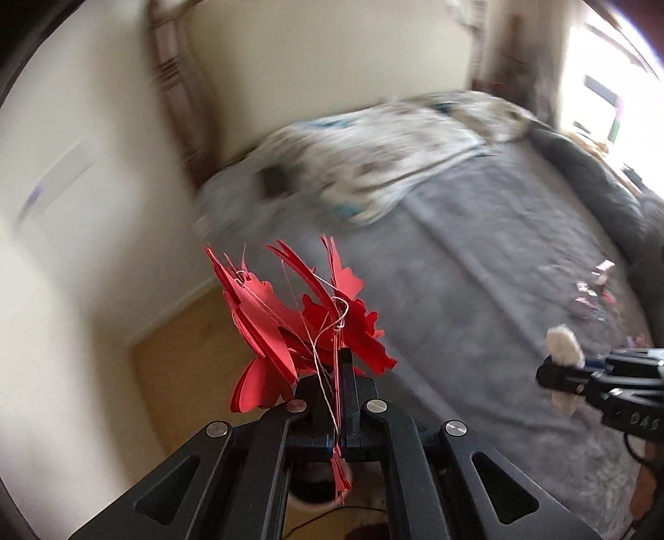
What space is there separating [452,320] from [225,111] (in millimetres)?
718

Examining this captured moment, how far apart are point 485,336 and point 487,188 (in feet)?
1.392

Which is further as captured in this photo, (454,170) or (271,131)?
(271,131)

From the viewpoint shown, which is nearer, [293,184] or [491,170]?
[293,184]

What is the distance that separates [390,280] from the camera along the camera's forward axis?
14.75 inches

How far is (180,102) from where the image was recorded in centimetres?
43.1

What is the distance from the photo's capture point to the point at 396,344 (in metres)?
0.320

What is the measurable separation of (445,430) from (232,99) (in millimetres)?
761

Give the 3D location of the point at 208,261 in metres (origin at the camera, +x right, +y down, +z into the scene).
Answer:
(-0.495, -0.103, 0.933)

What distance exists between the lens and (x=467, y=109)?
736mm

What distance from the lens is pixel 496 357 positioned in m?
0.299

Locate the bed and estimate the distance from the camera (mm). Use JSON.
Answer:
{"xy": [477, 291], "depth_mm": 359}

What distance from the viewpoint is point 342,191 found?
436mm

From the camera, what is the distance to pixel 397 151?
0.468m

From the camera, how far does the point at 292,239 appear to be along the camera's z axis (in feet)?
1.390

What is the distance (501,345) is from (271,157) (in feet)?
2.034

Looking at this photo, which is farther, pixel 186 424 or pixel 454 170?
pixel 186 424

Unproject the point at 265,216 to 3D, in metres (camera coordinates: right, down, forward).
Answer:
(-0.129, -0.135, 0.464)

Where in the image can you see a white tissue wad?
[562,347]
